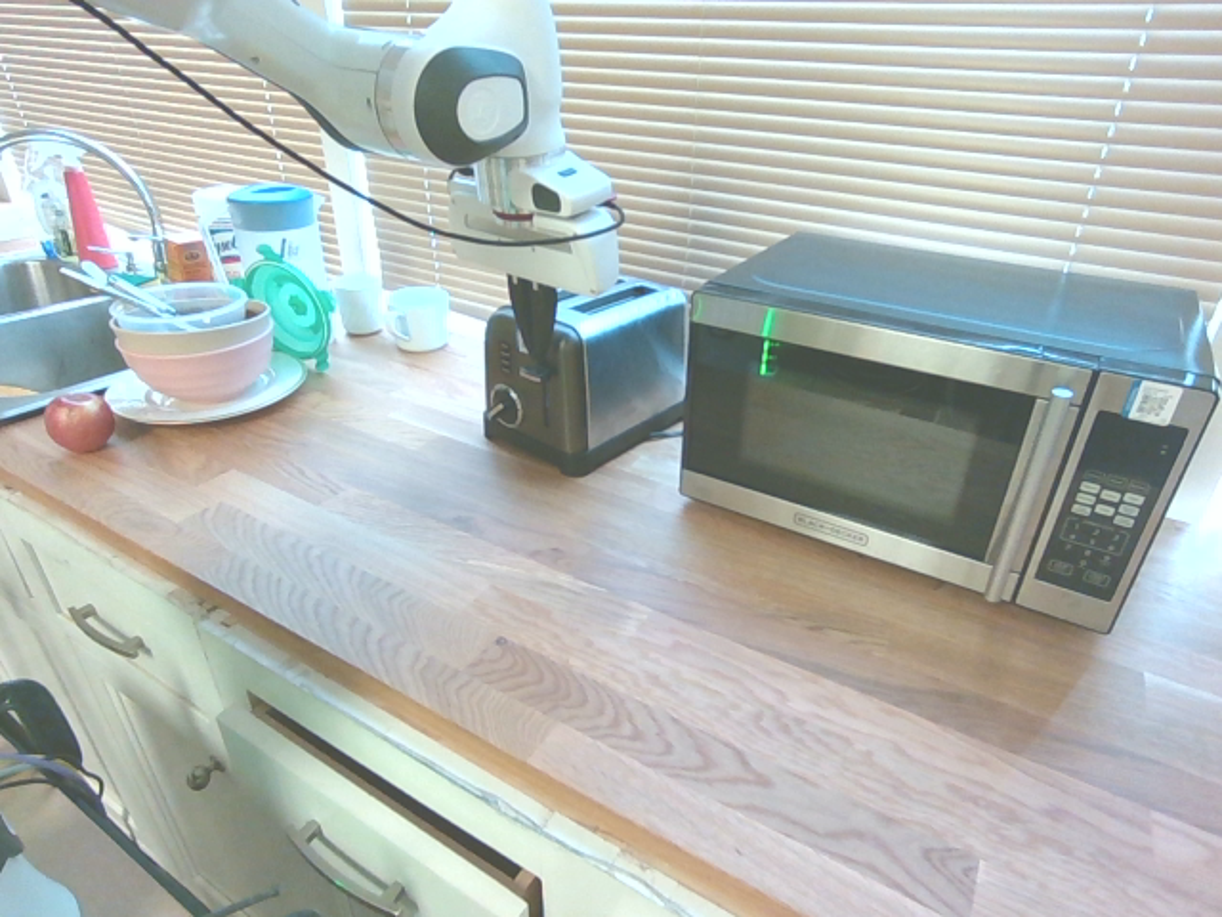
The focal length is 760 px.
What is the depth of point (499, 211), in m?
0.713
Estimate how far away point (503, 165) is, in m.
0.663
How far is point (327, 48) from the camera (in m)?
0.600
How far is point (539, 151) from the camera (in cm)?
66.0
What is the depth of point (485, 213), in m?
0.740
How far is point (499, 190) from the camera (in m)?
0.678
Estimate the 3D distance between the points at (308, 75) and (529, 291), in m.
0.265
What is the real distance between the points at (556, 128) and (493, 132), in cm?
9.1
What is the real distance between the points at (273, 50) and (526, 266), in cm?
26.9
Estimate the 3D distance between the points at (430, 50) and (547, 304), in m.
0.265
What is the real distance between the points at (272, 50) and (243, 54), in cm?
2.2
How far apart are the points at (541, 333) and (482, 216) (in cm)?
12.7
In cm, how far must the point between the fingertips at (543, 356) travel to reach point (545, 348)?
1.9
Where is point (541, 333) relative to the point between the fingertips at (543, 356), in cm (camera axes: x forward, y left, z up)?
-3.4, -0.1, 1.9
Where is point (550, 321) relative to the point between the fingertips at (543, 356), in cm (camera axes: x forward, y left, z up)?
-3.3, -1.1, 3.1
